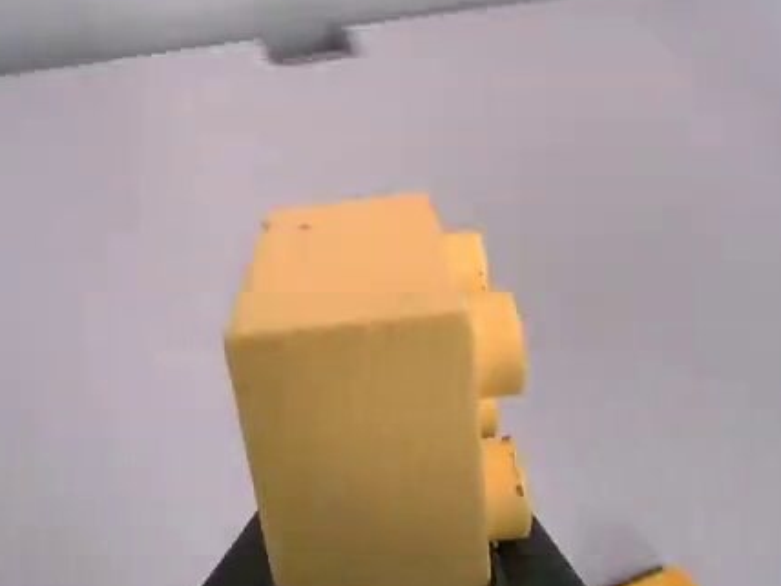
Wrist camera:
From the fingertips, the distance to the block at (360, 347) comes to 0.05 metres.
